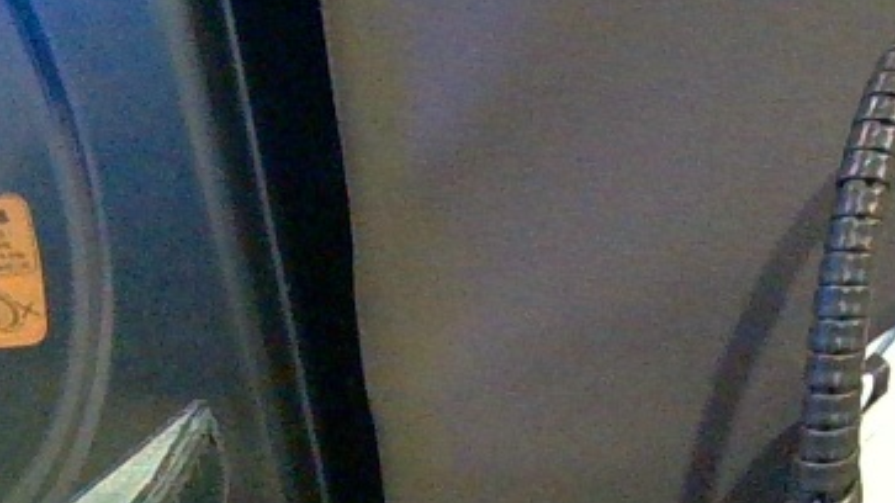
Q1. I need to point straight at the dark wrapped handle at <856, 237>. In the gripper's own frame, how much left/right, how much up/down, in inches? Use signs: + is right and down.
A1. (2.3, 1.4)

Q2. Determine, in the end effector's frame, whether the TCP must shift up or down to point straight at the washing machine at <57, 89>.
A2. down

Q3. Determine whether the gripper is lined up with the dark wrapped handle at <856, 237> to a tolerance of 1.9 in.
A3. No.

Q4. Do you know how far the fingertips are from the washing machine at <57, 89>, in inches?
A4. 10.2

